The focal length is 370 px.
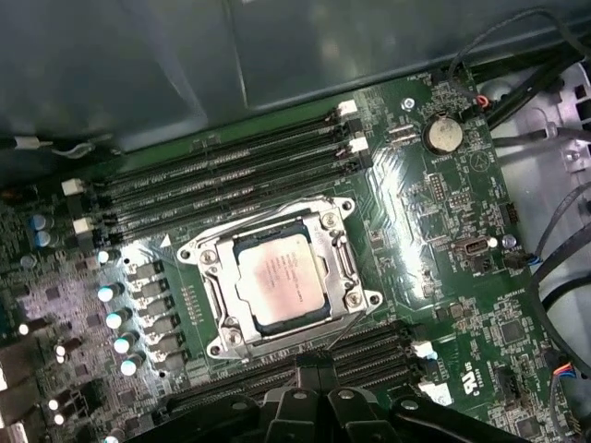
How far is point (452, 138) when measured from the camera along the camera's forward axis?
20.8 cm

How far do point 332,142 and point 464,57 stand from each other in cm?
9.5

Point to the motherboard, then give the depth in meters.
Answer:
(443, 287), 0.213 meters

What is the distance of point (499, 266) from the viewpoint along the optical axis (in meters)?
0.216

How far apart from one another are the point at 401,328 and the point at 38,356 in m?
0.198

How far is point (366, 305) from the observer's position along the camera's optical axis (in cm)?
20.4

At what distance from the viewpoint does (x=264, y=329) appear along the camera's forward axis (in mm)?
202

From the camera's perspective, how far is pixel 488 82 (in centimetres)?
23.4

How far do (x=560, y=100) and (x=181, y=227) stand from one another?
0.821 ft

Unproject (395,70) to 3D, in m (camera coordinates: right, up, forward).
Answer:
(0.057, 0.087, 0.205)

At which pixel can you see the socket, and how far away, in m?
(281, 279), 0.198 m

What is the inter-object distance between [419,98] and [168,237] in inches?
6.48

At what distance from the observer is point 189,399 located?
0.654 feet

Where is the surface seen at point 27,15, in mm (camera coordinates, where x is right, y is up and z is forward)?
(-65, 52, 89)

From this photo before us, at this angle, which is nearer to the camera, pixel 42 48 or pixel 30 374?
pixel 42 48

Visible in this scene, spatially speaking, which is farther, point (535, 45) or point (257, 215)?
point (535, 45)

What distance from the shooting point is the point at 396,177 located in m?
0.212

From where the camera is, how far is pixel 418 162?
8.37 inches
